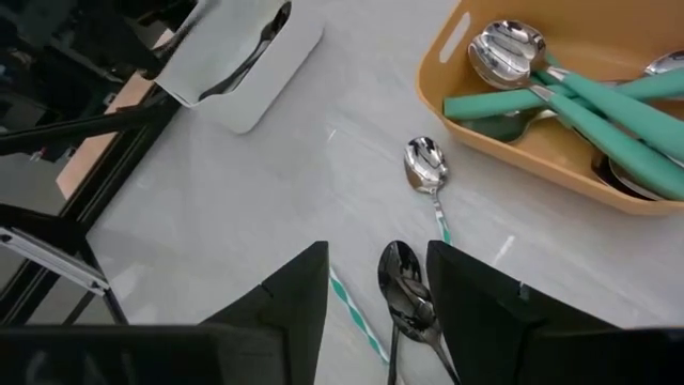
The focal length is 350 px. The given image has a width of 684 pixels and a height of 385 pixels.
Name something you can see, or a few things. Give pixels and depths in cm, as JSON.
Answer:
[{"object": "teal-handled spoons", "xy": [596, 125], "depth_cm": 24.0}, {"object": "teal handle", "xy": [356, 310], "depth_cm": 30.2}]

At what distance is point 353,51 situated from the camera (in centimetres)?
40.7

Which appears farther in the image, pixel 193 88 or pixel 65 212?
pixel 65 212

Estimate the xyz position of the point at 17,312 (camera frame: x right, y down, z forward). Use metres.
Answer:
(-0.485, 0.177, 0.510)

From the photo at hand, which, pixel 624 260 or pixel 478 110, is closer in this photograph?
pixel 624 260

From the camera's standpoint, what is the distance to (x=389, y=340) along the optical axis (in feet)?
0.938

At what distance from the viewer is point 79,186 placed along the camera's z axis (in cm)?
53.6

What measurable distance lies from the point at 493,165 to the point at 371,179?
0.112 metres

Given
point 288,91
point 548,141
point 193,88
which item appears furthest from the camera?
point 193,88

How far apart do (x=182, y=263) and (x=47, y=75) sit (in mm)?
2426

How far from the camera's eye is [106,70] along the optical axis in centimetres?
226.2

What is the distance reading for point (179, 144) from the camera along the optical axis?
0.491m

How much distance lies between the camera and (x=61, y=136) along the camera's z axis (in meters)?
0.430

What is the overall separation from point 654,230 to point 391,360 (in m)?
0.209

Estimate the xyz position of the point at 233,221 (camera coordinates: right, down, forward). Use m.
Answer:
(-0.127, 0.033, 0.401)

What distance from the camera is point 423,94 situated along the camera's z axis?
0.854 feet

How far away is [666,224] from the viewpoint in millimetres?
233

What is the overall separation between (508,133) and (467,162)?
41 millimetres
